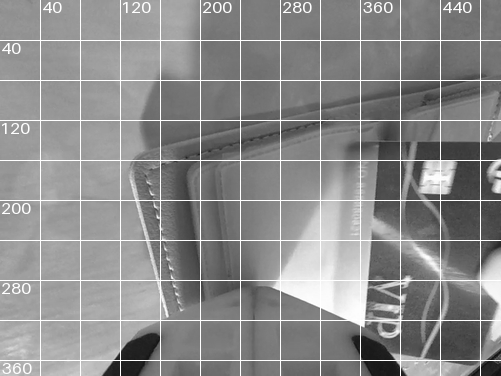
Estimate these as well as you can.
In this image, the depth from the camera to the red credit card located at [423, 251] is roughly 10 cm.
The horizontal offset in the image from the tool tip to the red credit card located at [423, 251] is 6 cm right.
